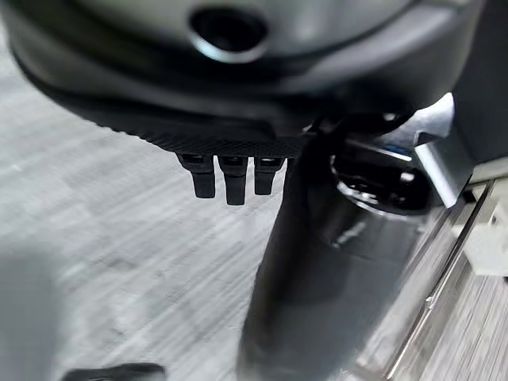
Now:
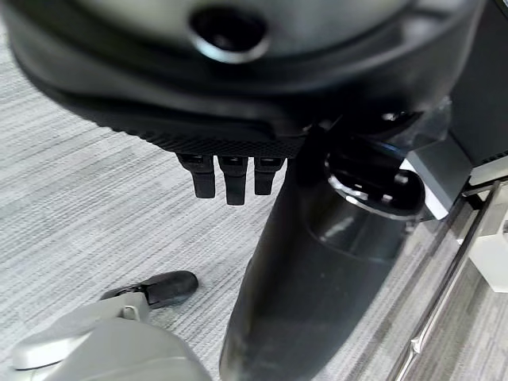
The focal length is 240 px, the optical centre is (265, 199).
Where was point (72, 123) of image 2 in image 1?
hidden
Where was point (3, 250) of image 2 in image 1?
[88, 199]
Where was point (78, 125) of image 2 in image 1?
hidden
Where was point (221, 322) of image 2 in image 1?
hidden
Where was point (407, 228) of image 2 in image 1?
on the gripper
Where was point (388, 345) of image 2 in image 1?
[395, 308]
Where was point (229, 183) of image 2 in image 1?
on the gripper
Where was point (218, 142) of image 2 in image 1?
on the gripper
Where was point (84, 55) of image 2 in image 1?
on the gripper
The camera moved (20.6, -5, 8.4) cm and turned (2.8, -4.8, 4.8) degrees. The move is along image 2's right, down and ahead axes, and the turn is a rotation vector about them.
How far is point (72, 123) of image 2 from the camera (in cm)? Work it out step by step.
Match in image 1: hidden, so can't triangulate
Depth ≈ 62.3 cm
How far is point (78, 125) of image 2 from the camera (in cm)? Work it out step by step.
Match in image 1: hidden, so can't triangulate
Depth ≈ 62.6 cm
